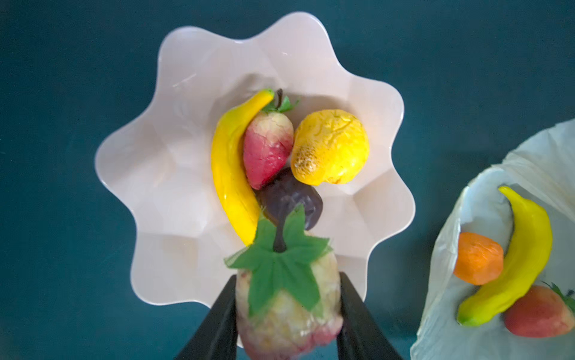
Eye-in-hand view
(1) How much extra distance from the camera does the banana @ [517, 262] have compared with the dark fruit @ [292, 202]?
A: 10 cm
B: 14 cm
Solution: A
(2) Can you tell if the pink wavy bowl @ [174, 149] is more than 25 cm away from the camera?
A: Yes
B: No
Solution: B
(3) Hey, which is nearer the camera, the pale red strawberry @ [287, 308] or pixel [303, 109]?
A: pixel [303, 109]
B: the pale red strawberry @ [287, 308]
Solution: B
